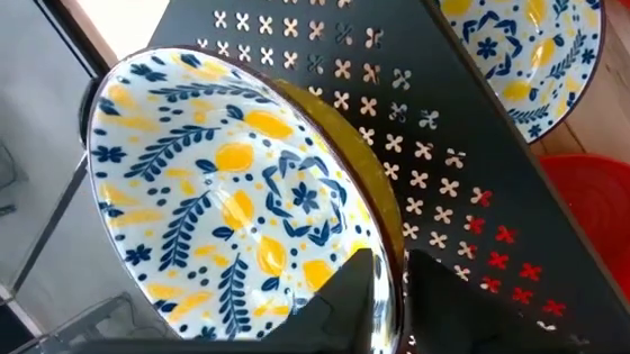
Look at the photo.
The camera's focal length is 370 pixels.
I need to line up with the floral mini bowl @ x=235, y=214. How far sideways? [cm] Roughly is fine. 7 to the left
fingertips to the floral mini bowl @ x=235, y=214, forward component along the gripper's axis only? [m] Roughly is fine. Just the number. 0.06
